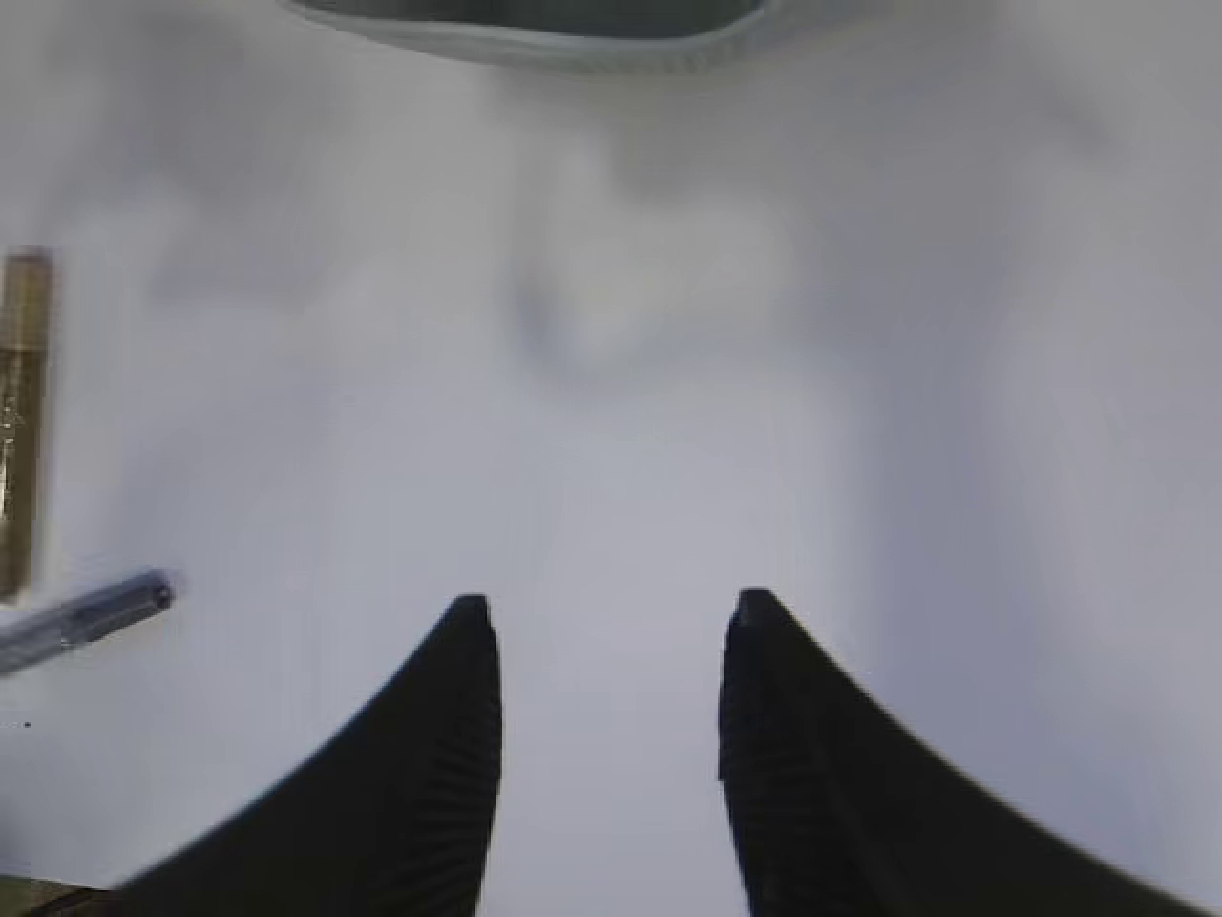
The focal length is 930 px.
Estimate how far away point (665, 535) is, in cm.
32.1
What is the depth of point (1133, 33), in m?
0.277
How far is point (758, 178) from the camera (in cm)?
29.9
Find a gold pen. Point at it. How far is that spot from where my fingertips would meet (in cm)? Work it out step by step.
Where the fingertips would meet: at (605, 620), depth ≈ 12.1 cm
Gold pen: at (23, 421), depth ≈ 34.4 cm
Ahead = object depth − fingertip depth = 34.4 − 12.1 = 22.3 cm
Right of the fingertips ≈ -21.4 cm
Down from the fingertips ≈ -2.6 cm
Total distance = √(ahead² + right² + down²) = √(22.3² + (-21.4)² + (-2.6)²) = 31.0 cm
